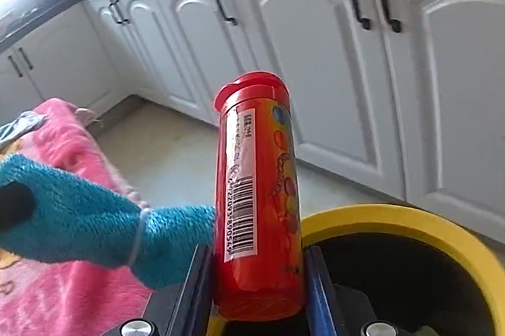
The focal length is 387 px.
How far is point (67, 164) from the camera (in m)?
0.53
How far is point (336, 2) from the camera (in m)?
0.64
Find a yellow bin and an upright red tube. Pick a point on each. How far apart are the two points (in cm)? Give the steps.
Yellow bin: at (482, 253), depth ≈ 27.4 cm
Upright red tube: at (258, 196), depth ≈ 12.0 cm
Offset in the image plane ≈ 19.6 cm
Depth offset = 27.4 - 12.0 = 15.4 cm
Distance = sqrt(offset in the image plane^2 + depth offset^2) = sqrt(19.6^2 + 15.4^2) = 24.9 cm
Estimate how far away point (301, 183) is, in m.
1.18
